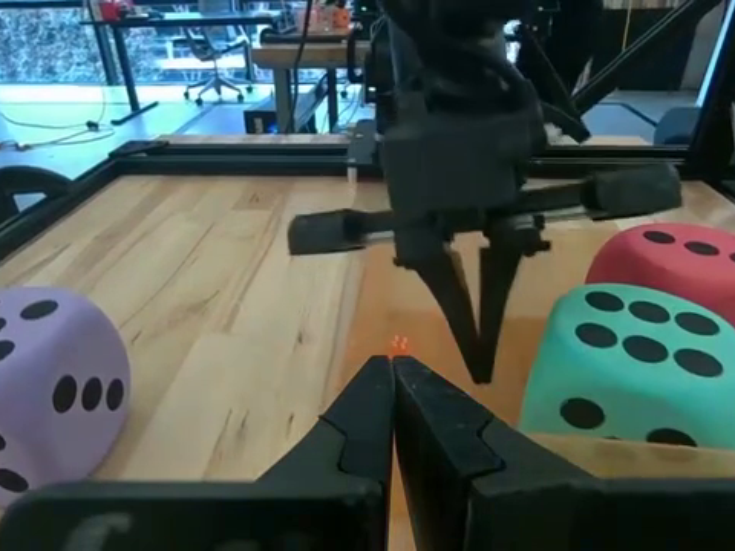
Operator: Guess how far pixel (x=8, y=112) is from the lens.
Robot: About 4.083m
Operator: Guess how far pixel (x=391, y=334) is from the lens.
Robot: About 0.349m
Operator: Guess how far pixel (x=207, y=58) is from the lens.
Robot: About 4.209m
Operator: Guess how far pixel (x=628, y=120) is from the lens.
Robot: About 3.378m
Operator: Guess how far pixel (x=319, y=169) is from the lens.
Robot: About 0.622m
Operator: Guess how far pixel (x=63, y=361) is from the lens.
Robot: About 0.220m
